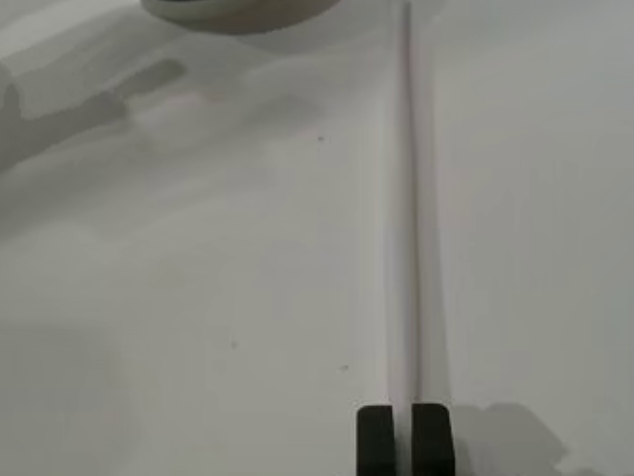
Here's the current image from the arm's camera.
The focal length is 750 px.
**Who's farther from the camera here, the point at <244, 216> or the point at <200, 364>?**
the point at <244, 216>

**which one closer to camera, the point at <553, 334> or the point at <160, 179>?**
the point at <553, 334>

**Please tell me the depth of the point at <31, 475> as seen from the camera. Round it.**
~19 centimeters

